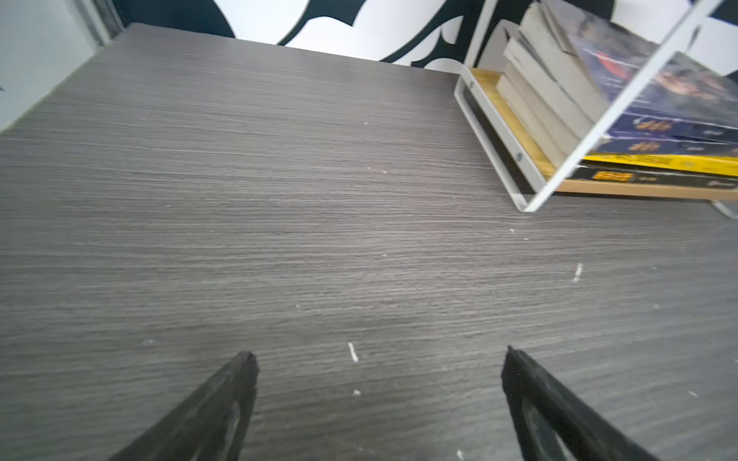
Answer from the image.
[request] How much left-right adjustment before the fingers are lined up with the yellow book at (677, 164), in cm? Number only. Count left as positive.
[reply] -25.6
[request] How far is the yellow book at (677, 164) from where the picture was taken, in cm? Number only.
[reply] 21.8
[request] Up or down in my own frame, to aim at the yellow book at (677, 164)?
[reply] up
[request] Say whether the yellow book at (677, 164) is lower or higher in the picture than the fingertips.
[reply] higher
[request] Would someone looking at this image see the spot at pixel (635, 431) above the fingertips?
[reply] no
